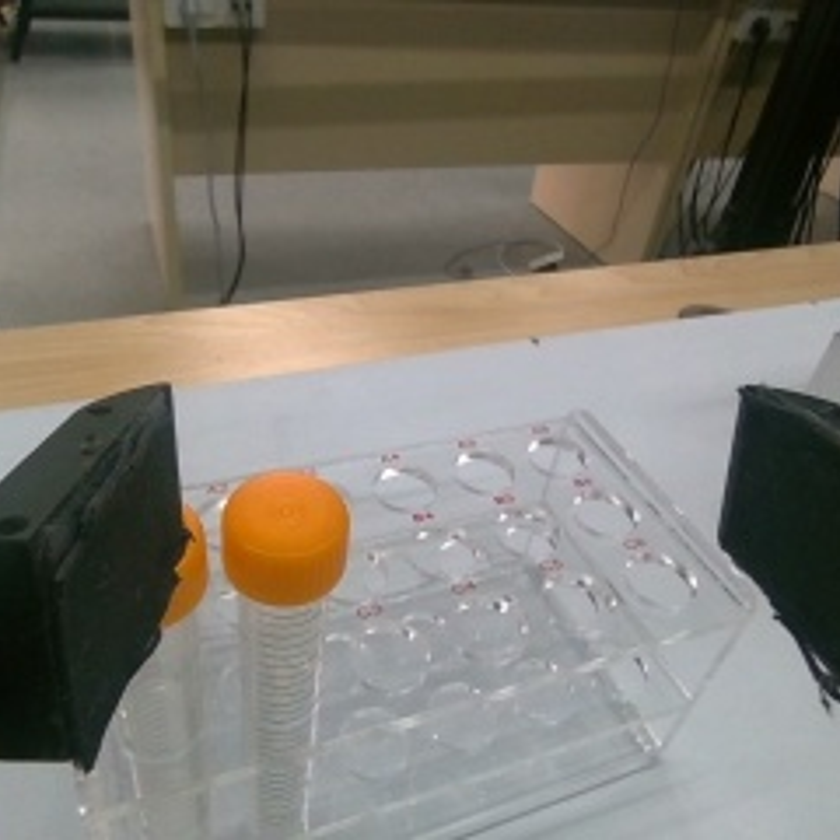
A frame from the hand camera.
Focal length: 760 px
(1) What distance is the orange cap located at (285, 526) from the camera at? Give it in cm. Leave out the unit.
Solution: 12.1
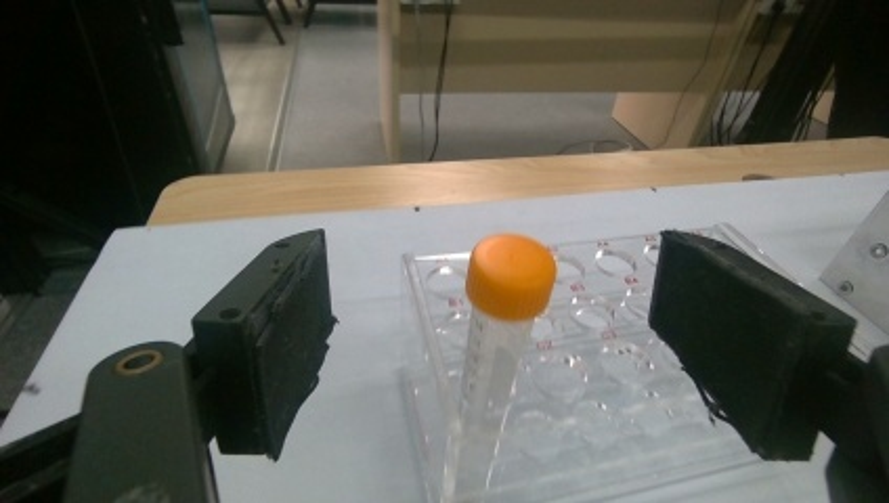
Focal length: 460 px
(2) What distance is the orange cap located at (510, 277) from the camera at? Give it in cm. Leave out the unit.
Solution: 10.3
